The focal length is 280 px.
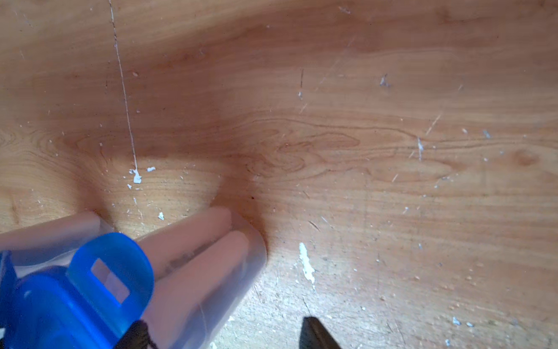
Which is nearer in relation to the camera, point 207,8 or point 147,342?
point 147,342

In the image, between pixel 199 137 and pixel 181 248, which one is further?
pixel 199 137

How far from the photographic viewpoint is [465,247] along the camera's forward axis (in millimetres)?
190

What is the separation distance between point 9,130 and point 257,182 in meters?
0.363

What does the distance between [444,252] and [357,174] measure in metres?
0.065

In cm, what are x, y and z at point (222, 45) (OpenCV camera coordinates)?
(-4.5, -9.5, 21.9)

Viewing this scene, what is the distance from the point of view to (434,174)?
0.624 ft

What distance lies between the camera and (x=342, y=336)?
0.718 ft

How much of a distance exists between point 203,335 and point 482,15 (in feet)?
0.718

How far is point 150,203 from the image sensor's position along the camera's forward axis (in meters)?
0.260

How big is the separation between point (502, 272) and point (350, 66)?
140 mm

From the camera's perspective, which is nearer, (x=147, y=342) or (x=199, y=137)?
(x=147, y=342)

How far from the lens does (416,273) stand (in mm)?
200

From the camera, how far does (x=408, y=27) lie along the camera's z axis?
0.184m

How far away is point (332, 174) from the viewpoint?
0.207 metres

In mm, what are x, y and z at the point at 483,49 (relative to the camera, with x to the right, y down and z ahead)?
(108, -63, 176)

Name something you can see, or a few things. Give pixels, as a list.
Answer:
- clear tub (225, 276)

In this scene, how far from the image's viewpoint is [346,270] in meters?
0.212
